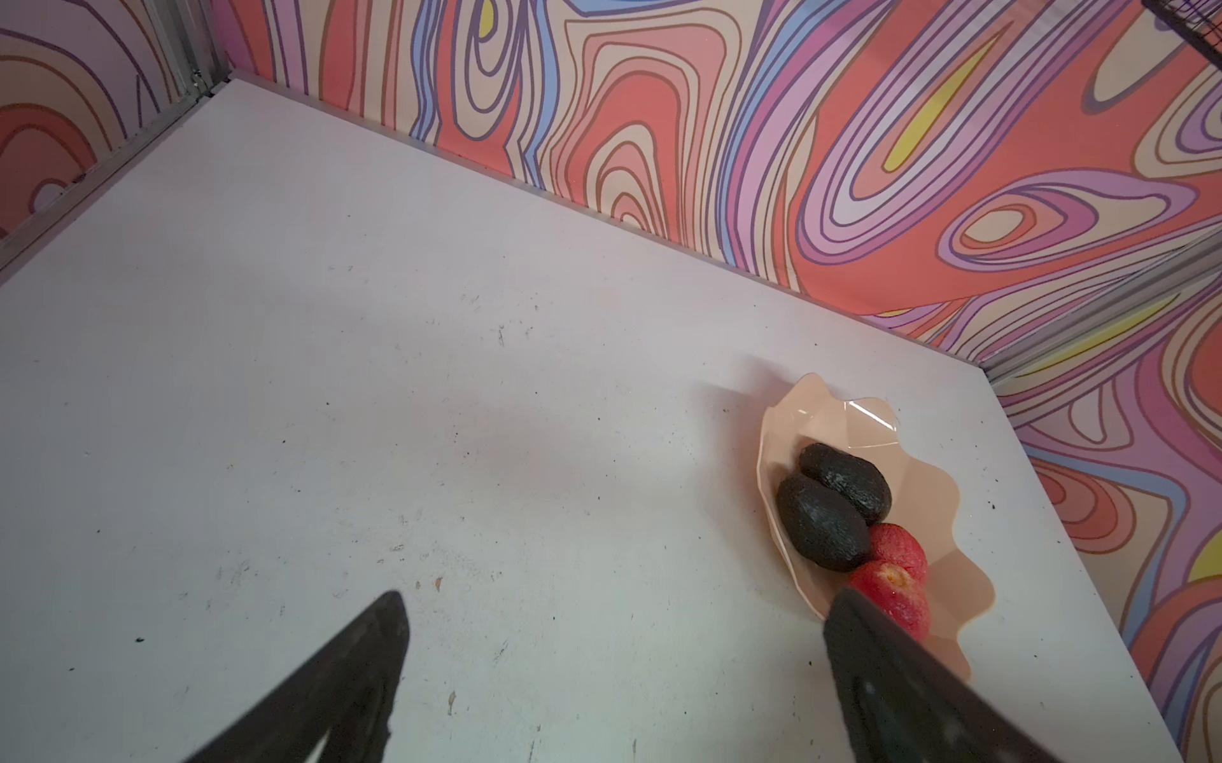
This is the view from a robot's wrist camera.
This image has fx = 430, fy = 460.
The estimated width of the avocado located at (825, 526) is 5.8 cm.
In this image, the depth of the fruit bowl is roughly 46.0 cm.
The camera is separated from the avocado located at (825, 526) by 36.2 cm.
